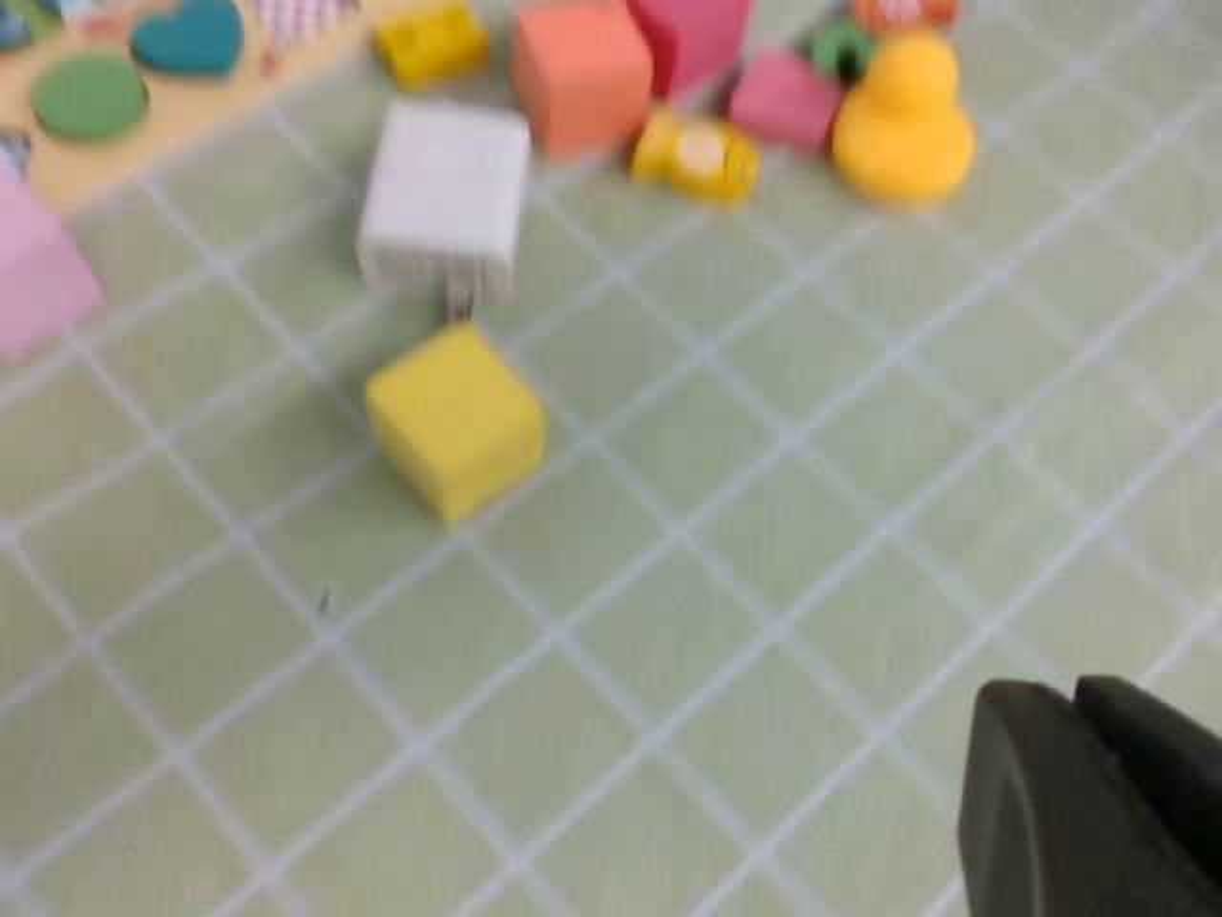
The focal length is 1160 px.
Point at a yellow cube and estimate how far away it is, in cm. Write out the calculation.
Pixel: (455, 419)
Endpoints: (409, 351), (505, 487)
Apparent size = sqrt((505 - 409)^2 + (487 - 351)^2) = 166 px
True size ≈ 4.9 cm
Depth = focal length * true size / apparent size = 1160 * 4.9 / 166 = 34.2 cm
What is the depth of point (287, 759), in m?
0.313
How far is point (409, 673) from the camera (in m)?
0.326
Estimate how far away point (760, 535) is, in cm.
35.5
